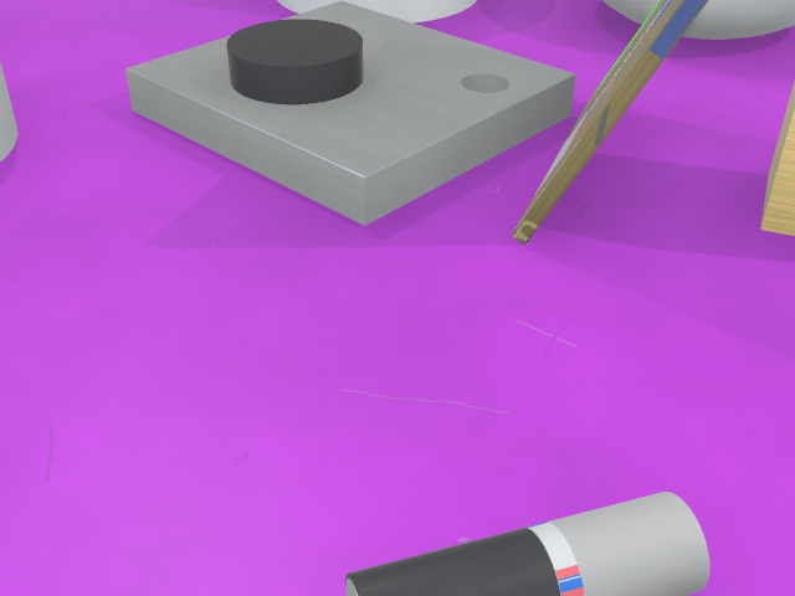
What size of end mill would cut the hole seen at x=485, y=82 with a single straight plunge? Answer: 20 mm
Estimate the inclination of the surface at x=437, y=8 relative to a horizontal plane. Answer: 80 degrees
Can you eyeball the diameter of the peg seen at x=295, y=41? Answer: 54 mm
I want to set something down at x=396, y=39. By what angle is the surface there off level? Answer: 0 degrees
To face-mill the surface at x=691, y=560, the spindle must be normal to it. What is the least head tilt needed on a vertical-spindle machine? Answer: 57 degrees
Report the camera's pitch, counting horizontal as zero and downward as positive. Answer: 36 degrees
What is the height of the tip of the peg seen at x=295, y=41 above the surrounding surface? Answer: 15 mm
